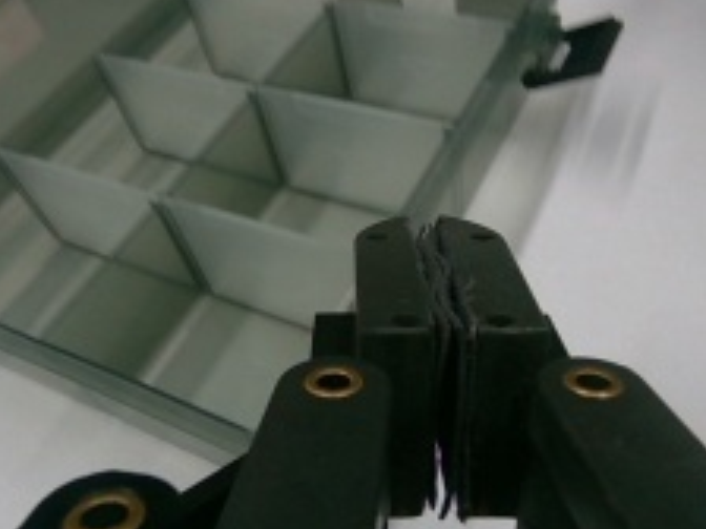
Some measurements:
The image puts the spot at (631, 26) at a depth of 27.1 cm.
The 3D distance between the open box at (187, 193) and the spot at (613, 80) comes to 16.0 cm.
From the viewpoint of this photo, the open box at (187, 193) is 19.3 cm away.
